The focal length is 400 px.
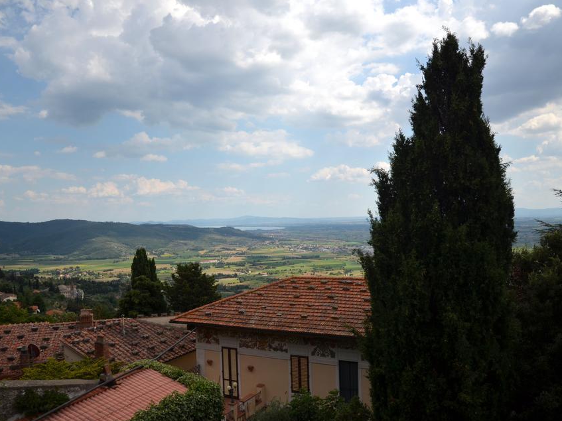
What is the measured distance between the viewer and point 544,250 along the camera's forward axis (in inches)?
379

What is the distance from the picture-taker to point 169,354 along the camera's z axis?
19.0 metres

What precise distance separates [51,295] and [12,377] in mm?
70130

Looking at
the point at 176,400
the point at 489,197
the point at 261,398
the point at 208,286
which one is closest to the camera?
the point at 489,197

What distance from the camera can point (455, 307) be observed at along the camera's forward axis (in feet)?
21.7

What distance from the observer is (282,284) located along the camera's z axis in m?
16.5

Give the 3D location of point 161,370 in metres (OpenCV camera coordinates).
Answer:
(-3.63, 4.87, 12.31)

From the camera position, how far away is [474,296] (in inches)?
263

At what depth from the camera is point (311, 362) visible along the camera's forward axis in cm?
1258

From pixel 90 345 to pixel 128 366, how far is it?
7603mm

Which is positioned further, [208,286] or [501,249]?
[208,286]

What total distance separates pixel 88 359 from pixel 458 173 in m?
15.5

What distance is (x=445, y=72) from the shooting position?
806 cm

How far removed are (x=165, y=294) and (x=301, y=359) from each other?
3215cm

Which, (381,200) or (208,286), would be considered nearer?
(381,200)

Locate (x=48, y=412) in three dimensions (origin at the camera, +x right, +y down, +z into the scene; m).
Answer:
(-5.19, 4.53, 9.09)

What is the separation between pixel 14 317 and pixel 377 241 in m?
44.3

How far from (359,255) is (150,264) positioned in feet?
128

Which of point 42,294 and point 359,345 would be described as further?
point 42,294

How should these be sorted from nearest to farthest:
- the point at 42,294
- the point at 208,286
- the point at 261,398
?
the point at 261,398, the point at 208,286, the point at 42,294

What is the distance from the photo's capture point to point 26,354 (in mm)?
19688

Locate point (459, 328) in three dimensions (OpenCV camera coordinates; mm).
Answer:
(2858, 1891, 6375)

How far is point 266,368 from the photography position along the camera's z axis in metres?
13.4
